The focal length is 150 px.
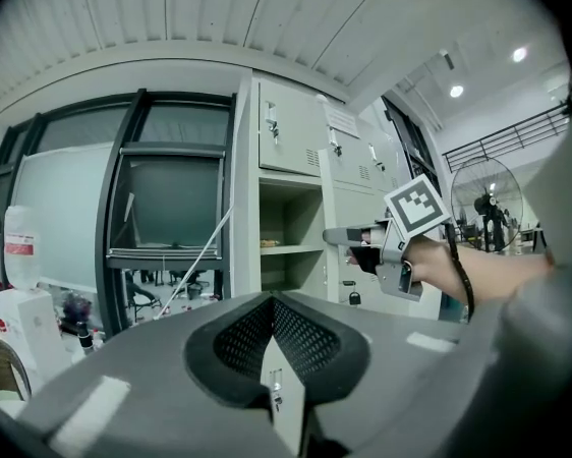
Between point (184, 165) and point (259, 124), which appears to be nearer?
point (259, 124)

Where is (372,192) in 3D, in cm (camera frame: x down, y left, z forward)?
(-16.2, -39.8, 65.3)

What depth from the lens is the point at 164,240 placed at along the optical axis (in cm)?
96.0

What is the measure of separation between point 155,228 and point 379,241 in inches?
52.77

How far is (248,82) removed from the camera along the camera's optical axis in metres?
0.929

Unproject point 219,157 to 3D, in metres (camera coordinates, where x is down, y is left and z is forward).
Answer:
(-0.562, 0.517, 1.060)

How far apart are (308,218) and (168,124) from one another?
1.550 metres

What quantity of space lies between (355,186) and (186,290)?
130.9 cm

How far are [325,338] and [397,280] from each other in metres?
0.184

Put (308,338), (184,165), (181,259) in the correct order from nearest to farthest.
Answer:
1. (308,338)
2. (181,259)
3. (184,165)

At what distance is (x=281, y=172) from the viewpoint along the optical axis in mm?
466

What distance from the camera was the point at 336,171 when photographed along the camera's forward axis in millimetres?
568

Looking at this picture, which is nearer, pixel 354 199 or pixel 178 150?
pixel 354 199

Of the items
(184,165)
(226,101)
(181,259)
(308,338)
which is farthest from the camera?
(226,101)

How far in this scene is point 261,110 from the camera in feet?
1.463

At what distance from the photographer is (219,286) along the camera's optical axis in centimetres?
108.5

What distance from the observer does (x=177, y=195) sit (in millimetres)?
994

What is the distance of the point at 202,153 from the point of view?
0.994m

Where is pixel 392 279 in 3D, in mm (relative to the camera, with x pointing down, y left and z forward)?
(73, -153, 195)

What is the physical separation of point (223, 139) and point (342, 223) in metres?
1.308

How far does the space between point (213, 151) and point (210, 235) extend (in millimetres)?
663

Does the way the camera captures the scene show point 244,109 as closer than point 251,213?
No

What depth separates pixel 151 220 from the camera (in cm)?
92.5
